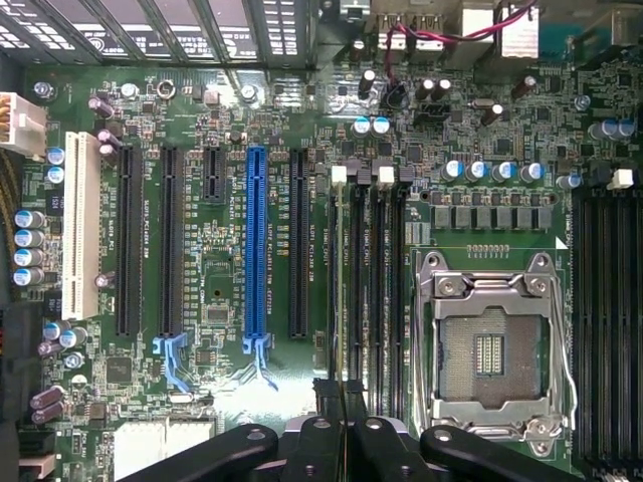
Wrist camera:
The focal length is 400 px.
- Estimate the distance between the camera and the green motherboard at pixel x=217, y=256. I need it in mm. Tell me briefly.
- 196 mm from the camera.
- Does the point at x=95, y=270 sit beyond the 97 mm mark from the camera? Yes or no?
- yes
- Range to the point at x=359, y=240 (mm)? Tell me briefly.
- It's about 197 mm away.
